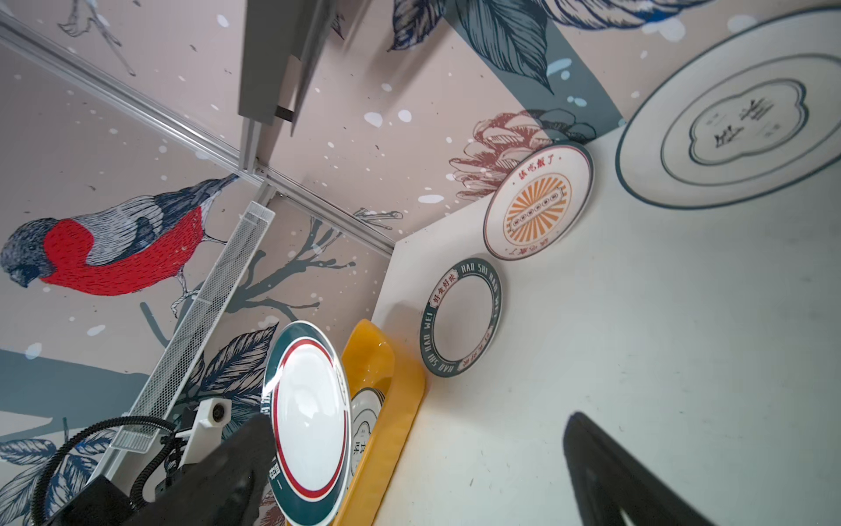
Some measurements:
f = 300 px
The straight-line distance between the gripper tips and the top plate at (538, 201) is 15.6 inches.
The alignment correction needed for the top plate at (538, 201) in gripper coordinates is 7.0 inches right and 1.4 inches down.
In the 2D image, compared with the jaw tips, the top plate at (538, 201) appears higher.
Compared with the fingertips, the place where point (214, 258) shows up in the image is higher.
